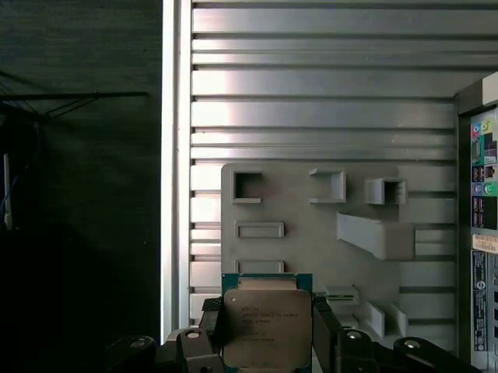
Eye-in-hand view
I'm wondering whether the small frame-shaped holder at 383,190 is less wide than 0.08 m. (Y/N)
Y.
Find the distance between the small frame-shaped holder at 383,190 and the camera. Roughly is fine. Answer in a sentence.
The estimated depth of the small frame-shaped holder at 383,190 from the camera is 0.34 m.
